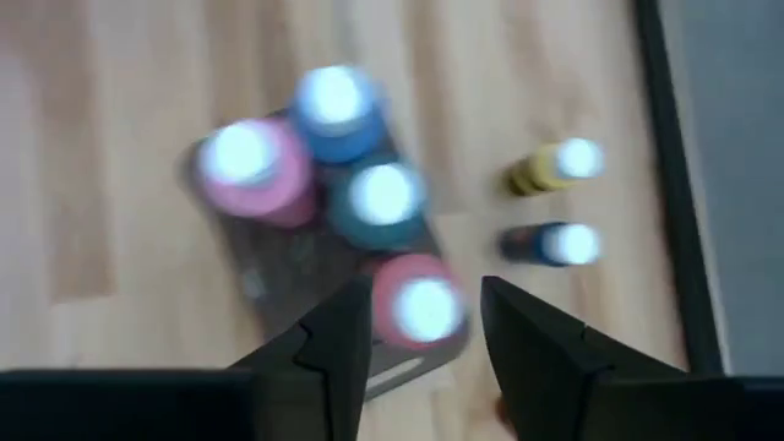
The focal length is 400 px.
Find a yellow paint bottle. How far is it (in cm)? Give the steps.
Position in the image: (565, 163)
Opposite edges: (547, 144), (559, 189)
Size in the image = √((559 − 547)² + (189 − 144)²) = 47 px
True size ≈ 3.4 cm
Distance = focal length × true size ÷ size in the image = 400 × 3.4 ÷ 47 = 28.9 cm
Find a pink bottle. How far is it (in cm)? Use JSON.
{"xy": [254, 159], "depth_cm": 17.4}
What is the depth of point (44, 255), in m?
0.31
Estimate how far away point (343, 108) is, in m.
0.18
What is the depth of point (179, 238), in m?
0.32
